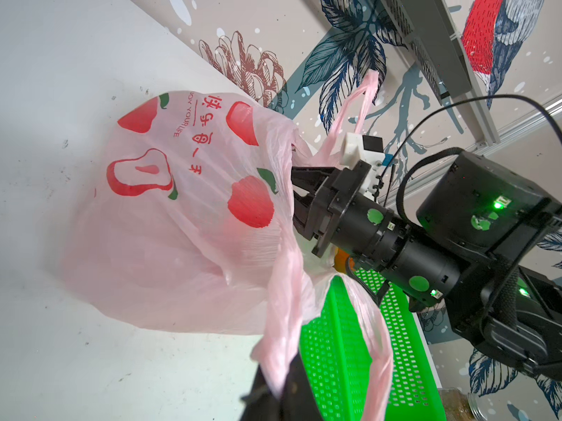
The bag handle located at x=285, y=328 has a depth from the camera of 87mm.
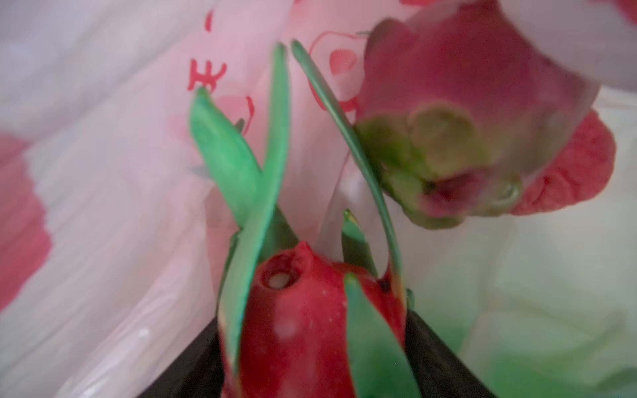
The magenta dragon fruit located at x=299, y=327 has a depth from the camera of 69mm.
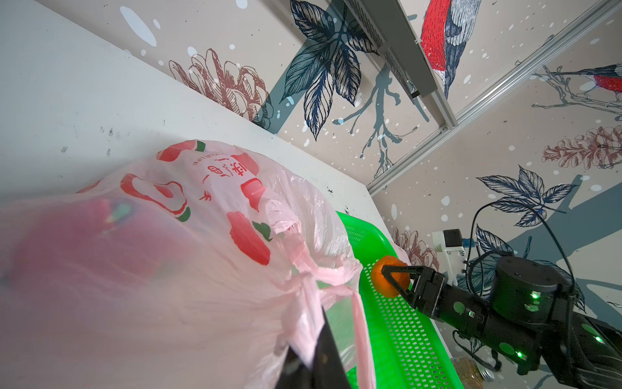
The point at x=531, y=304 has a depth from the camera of 257mm.
